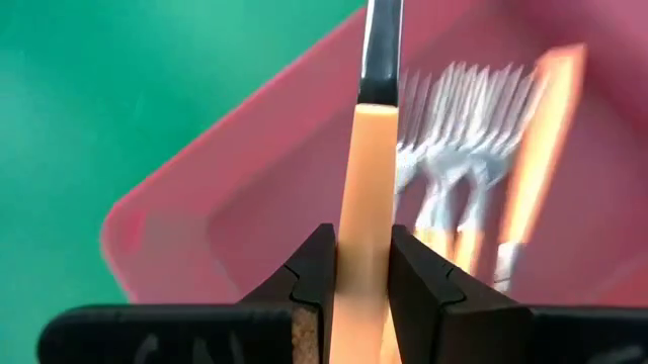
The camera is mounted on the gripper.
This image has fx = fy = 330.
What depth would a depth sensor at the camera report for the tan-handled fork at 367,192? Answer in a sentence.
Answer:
Seen from the camera, the tan-handled fork at 367,192 lies at a depth of 96 mm.
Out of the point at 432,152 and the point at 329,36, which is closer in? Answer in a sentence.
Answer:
Comparing how far the point at 432,152 and the point at 329,36 are from the camera, the nearer is the point at 329,36.
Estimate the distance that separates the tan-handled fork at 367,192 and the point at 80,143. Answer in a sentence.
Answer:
As the crow flies, the tan-handled fork at 367,192 to the point at 80,143 is 235 mm.
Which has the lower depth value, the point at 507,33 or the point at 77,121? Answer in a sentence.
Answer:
Of the point at 507,33 and the point at 77,121, the lower depth value goes to the point at 507,33.
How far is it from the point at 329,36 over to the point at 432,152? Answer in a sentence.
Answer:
The real-world distance between the point at 329,36 and the point at 432,152 is approximately 90 mm.
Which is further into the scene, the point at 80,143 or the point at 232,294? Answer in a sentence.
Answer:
Comparing how far the point at 80,143 and the point at 232,294 are from the camera, the farther is the point at 80,143.
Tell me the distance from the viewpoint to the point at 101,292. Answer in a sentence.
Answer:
From where the picture was taken, the point at 101,292 is about 214 mm away.
